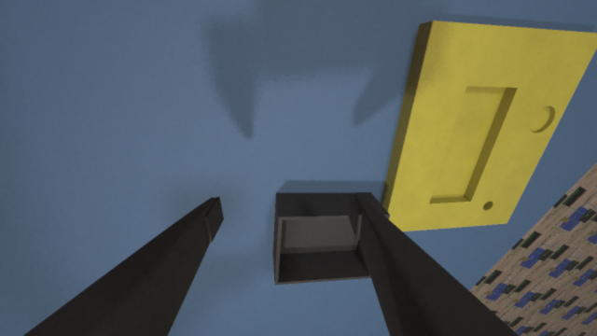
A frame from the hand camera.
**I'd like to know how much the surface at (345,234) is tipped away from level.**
about 0°

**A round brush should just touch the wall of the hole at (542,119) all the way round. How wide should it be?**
about 2.7 cm

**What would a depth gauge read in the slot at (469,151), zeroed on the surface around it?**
about 1.1 cm

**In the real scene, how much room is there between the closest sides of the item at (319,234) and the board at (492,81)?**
about 1.4 cm

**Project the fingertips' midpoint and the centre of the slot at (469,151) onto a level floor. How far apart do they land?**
about 18.9 cm

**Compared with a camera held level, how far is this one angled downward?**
about 64°

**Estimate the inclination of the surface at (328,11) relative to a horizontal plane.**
about 0°

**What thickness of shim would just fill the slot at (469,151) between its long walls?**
about 5.2 cm

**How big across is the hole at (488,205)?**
about 1.2 cm

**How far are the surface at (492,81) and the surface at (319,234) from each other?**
about 21.8 cm

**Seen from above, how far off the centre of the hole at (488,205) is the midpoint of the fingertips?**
about 24.7 cm

